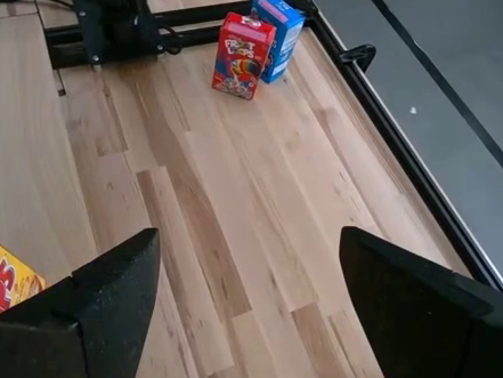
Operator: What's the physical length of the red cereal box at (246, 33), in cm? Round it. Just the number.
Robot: 12
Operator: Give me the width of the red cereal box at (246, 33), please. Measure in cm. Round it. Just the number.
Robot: 7
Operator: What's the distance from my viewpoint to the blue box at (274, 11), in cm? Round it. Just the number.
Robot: 55
